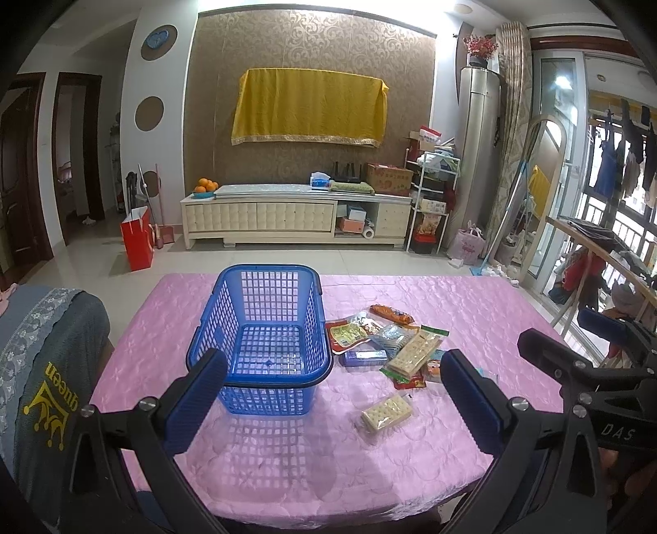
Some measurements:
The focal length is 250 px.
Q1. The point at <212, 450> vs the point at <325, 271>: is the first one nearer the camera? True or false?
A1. true

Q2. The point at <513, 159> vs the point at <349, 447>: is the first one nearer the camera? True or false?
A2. false

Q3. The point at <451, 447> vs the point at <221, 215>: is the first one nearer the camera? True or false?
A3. true

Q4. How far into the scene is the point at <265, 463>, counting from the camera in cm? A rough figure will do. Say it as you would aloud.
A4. twenty-six centimetres

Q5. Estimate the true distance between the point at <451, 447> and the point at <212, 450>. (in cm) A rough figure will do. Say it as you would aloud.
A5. thirty-five centimetres

